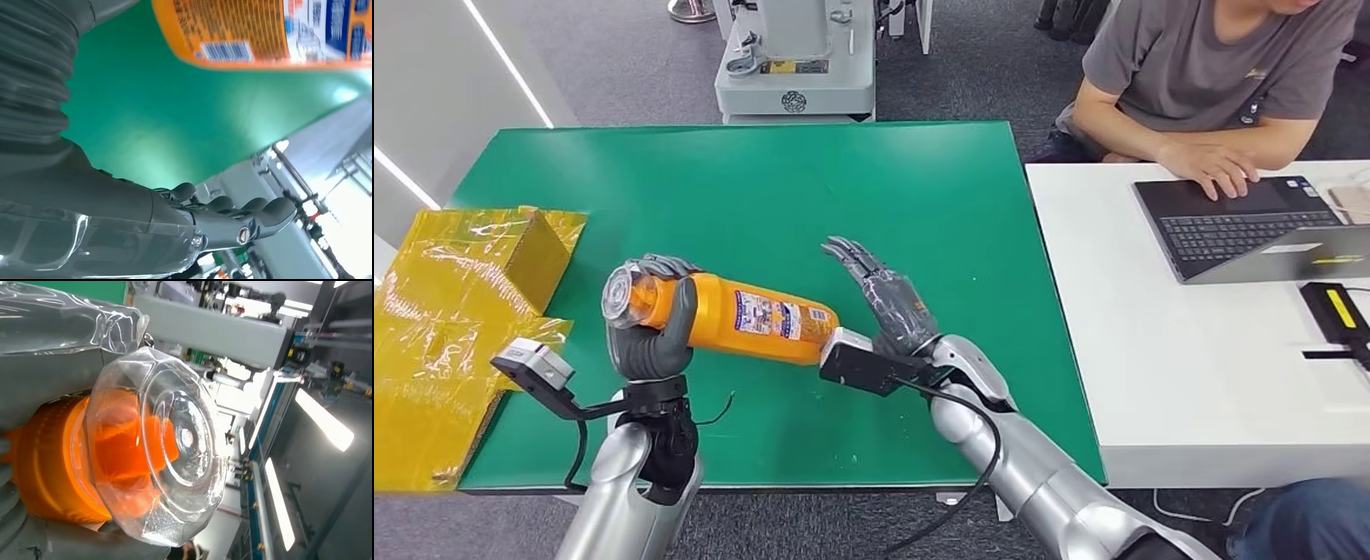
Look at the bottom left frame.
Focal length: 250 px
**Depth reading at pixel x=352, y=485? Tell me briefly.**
About 286 cm.

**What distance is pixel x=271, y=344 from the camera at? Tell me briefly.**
About 135 cm from the camera.

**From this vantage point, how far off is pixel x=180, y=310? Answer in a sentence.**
The depth is 135 cm.

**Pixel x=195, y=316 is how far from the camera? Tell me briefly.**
136 cm.

